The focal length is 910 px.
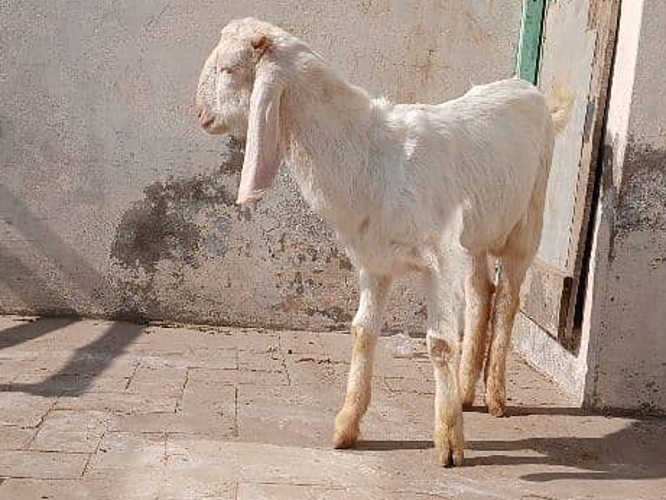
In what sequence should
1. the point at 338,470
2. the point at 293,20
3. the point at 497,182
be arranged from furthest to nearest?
the point at 293,20, the point at 497,182, the point at 338,470

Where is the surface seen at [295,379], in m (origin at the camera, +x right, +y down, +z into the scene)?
(-0.20, 0.70, 4.93)

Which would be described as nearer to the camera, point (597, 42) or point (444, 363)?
point (444, 363)

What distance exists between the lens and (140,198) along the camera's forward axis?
5.99m

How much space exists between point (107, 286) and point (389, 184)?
2.96 m

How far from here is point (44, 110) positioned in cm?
587

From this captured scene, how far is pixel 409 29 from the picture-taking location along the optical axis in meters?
5.97

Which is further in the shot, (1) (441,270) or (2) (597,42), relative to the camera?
(2) (597,42)

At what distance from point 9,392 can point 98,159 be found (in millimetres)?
2127

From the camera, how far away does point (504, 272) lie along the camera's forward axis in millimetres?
4681

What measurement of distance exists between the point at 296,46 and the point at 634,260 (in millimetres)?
2096

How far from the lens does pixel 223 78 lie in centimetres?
366

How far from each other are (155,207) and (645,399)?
128 inches

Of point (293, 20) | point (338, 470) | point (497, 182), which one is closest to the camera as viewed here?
point (338, 470)

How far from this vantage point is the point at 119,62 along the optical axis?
19.3 ft

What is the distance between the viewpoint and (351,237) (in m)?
3.77

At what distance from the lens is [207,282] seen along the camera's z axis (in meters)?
6.08

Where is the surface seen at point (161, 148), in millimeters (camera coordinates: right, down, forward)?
(-1129, -669, 5953)

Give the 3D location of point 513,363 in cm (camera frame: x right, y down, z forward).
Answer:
(114, 71, 570)

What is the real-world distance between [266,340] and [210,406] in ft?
5.13

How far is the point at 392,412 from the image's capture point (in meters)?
4.46

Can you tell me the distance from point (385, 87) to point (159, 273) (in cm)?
195

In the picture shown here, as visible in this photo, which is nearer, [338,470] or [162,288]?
[338,470]
